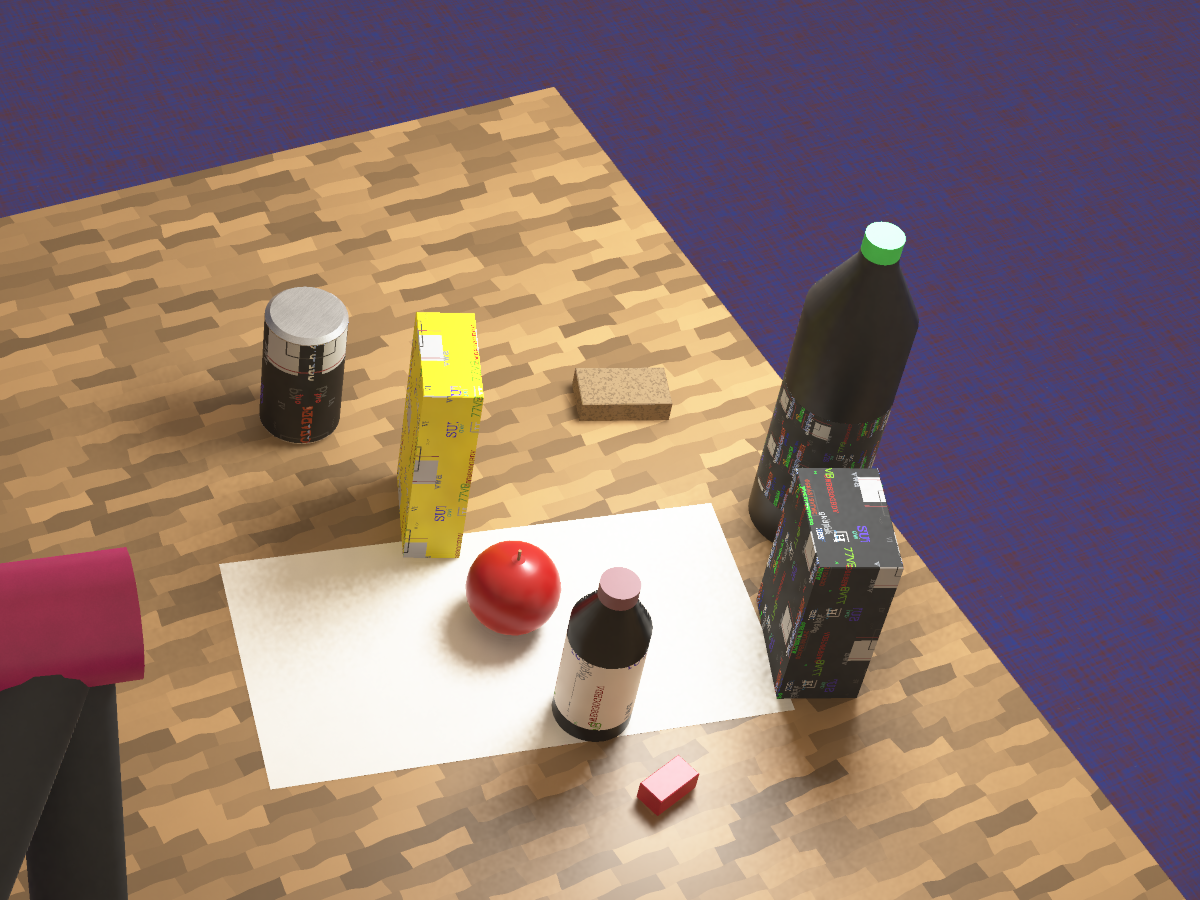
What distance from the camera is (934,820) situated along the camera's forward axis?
1.79 meters

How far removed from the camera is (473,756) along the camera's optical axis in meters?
1.77

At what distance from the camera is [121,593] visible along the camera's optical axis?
49.03 inches

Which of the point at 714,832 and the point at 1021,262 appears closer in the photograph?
the point at 714,832

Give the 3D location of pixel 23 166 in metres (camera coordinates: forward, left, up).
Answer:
(3.421, 0.825, 0.405)

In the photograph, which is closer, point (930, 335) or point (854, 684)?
point (854, 684)

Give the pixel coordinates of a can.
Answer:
[303, 364]

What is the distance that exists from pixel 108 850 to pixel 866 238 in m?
0.73

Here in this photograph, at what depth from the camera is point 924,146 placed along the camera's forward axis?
3.74 meters

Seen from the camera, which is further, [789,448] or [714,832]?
[789,448]

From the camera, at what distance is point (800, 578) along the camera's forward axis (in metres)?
1.78

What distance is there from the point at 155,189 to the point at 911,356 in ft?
5.02

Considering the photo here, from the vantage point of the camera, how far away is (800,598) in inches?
70.07

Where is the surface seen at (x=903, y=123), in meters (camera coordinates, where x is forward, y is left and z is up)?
(3.776, -0.479, 0.515)

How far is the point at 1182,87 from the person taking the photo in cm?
394.6

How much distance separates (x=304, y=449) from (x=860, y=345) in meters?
0.47

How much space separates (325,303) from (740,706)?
456 mm

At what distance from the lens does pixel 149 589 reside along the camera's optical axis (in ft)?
6.01
